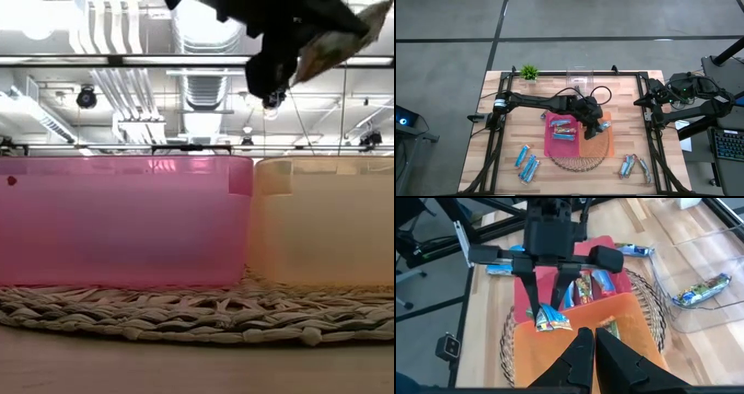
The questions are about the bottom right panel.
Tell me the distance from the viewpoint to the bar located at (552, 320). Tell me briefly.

Looking through the camera, the bar located at (552, 320) is about 10.7in away.

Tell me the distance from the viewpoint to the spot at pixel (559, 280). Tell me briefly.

Looking through the camera, the spot at pixel (559, 280) is about 11.5in away.

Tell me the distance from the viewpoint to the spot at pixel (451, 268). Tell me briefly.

Looking through the camera, the spot at pixel (451, 268) is about 89.8in away.

